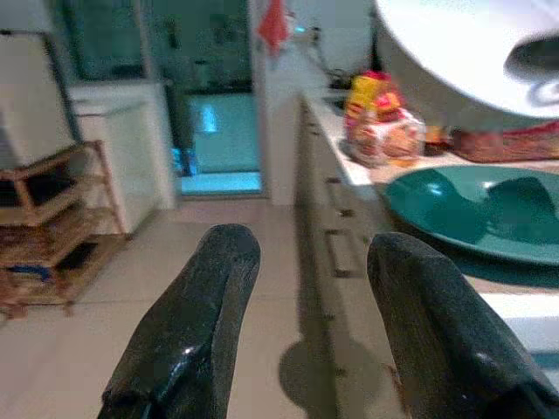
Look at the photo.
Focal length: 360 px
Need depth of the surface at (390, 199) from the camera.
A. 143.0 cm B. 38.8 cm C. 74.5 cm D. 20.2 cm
B. 38.8 cm
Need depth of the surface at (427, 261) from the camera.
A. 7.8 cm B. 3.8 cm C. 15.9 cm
A. 7.8 cm
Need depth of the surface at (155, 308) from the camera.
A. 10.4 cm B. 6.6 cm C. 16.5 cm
B. 6.6 cm
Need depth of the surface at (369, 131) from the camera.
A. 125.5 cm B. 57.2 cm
B. 57.2 cm
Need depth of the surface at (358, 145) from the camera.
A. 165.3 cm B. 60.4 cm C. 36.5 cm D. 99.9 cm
B. 60.4 cm
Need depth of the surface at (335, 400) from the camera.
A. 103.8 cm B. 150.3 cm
A. 103.8 cm
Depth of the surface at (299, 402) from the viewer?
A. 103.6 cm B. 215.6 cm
A. 103.6 cm
